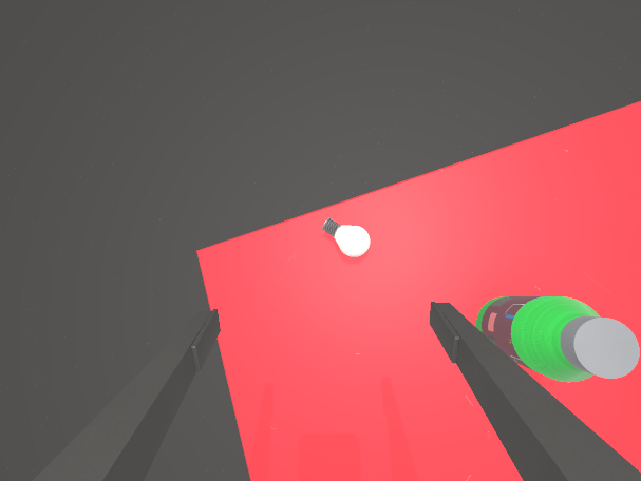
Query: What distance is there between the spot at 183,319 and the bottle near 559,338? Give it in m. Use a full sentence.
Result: The vector from the spot at 183,319 to the bottle near 559,338 has a length of 1.30 m.
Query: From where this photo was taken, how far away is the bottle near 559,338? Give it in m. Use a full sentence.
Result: The range from the camera to the bottle near 559,338 is 0.19 m.
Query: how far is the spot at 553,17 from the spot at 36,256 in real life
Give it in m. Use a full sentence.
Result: The straight-line distance between the spot at 36,256 and the spot at 553,17 is 2.26 m.
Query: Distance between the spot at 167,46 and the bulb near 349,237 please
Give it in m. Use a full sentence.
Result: Going straight from the spot at 167,46 to the bulb near 349,237 covers 1.63 m.
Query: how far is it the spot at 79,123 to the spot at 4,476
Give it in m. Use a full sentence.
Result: The real-world distance between the spot at 79,123 and the spot at 4,476 is approximately 1.43 m.
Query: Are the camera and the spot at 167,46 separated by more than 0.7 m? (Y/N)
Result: Y
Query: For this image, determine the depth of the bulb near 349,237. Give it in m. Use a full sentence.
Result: As far as I can tell, the bulb near 349,237 is 0.30 m from the camera.
